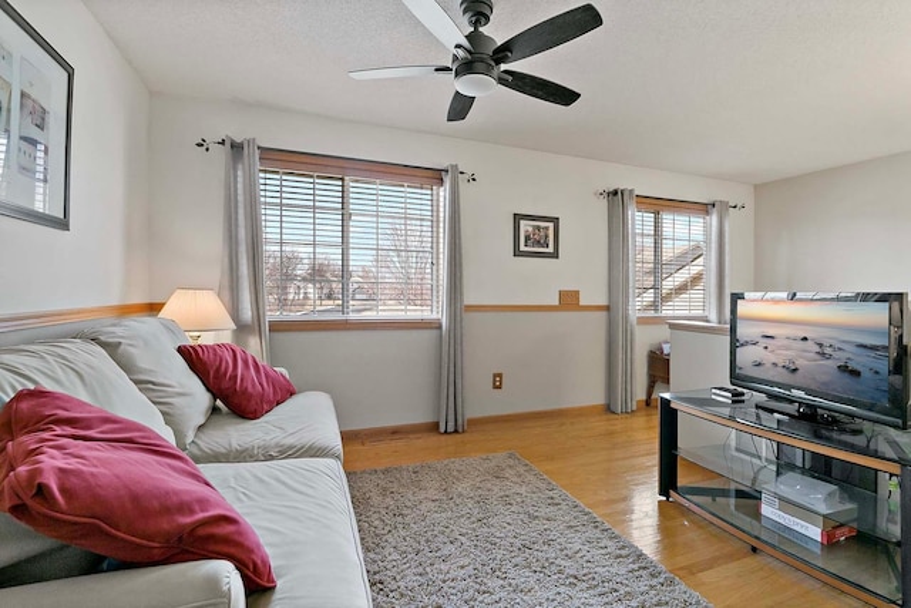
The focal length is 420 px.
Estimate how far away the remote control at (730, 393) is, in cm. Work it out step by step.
Edge pixels: (710, 390), (745, 395)
Actual size across the line of sight ≈ 18.3 cm
Apparent size = √((745 - 710)² + (395 - 390)²) = 35 px
Distance from the camera = focal length · actual size / apparent size = 420 · 18.3 / 35 = 219.6 cm
